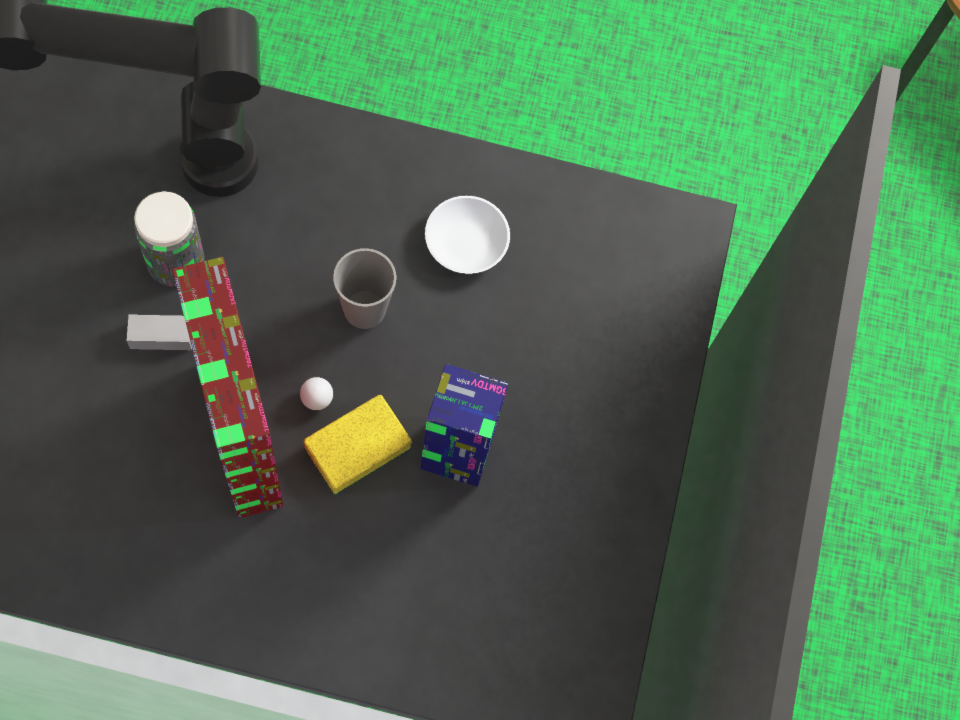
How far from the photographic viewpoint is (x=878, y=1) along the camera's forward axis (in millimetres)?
3266

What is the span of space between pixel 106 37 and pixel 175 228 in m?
0.23

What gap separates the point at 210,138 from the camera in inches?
72.14

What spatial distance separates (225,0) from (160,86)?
120.4cm

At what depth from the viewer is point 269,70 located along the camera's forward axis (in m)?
3.10

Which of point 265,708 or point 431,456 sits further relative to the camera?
point 431,456

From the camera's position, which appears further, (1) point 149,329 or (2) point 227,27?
(1) point 149,329

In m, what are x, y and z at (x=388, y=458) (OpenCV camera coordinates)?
(-0.109, 0.118, 1.843)

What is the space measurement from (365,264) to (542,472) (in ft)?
1.09

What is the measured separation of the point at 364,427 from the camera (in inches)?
72.51

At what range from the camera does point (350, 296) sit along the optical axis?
1.93 meters

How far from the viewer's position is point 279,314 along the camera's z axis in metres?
1.92

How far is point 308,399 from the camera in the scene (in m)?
1.85

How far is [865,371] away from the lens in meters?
2.98

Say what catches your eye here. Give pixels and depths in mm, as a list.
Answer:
- bowl (467, 234): 1969 mm
- jar (167, 235): 1798 mm

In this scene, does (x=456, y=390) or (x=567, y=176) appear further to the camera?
(x=567, y=176)

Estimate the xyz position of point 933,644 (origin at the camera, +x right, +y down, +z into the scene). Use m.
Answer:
(0.826, 0.518, 2.806)

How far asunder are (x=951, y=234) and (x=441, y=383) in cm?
173.7
